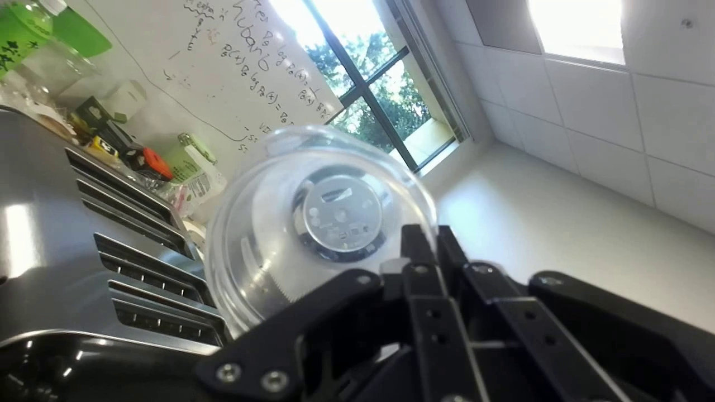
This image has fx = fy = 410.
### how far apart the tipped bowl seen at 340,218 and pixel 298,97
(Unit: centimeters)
118.2 centimeters

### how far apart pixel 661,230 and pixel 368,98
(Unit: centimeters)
275.6 centimeters

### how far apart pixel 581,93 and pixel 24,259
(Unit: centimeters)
324.6 centimeters

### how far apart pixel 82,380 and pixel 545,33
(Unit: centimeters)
306.3 centimeters

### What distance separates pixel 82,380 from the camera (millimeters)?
223 millimeters

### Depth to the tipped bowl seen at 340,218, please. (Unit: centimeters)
19.0 centimeters

